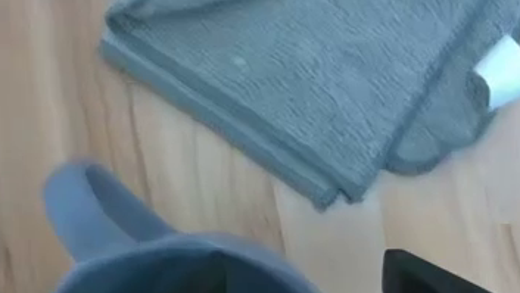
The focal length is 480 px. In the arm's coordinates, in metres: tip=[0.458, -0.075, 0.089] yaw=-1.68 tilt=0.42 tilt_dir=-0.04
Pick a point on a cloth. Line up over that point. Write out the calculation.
Cloth: pixel (308, 27)
Spot straight below the gripper: (290, 239)
Gap right in the image ≈ 0.007 m
Gap up in the image ≈ 0.089 m
Image right, in the arm's axes = (cos(yaw), sin(yaw)) = (cos(-1.68), sin(-1.68)) = (-0.109, -0.994)
Image up, in the arm's axes = (-sin(yaw), cos(yaw)) = (0.994, -0.109)
Move = gap right · image right + gap up · image up = 0.007 · (-0.109, -0.994) + 0.089 · (0.994, -0.109) = (0.088, -0.017) m
Goal = tip + move = (0.458, -0.075) + (0.088, -0.017) = (0.546, -0.092) m
Distance to move = √(0.088² + (-0.017)²) = 0.090 m
Already lined up (within 0.02 m)? 0.090 ≥ 0.02, so no
